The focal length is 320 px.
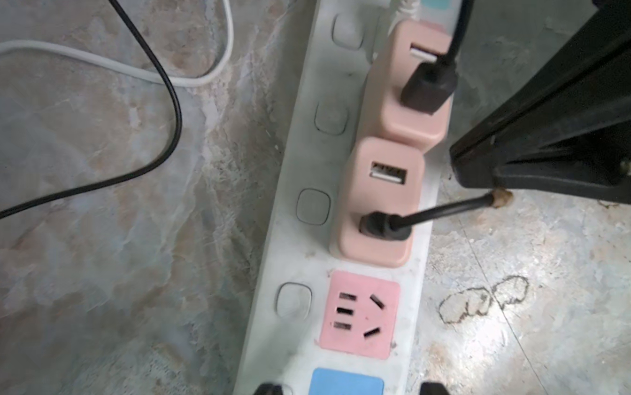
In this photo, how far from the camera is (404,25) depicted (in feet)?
0.371

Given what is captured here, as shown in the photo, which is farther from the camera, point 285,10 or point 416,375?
point 285,10

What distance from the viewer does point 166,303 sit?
0.171 m

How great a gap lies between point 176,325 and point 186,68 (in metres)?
0.128

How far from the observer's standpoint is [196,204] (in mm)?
177

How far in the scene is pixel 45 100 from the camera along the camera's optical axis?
182mm

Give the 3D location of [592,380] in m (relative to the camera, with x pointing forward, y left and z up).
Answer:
(0.166, -0.168, -0.103)

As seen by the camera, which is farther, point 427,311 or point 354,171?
point 427,311

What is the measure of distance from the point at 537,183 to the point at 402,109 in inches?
2.99

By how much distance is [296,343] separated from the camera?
140 millimetres

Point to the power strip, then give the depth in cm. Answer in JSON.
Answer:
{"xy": [291, 246], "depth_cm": 14.6}

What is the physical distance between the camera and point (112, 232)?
0.572 feet

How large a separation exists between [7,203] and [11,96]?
0.167ft

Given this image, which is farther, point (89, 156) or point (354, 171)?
point (89, 156)

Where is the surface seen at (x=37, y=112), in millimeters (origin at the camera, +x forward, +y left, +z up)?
(181, 139, 40)

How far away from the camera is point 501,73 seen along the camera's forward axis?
0.624ft

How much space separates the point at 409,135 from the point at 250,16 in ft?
0.428

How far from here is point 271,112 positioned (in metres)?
0.184
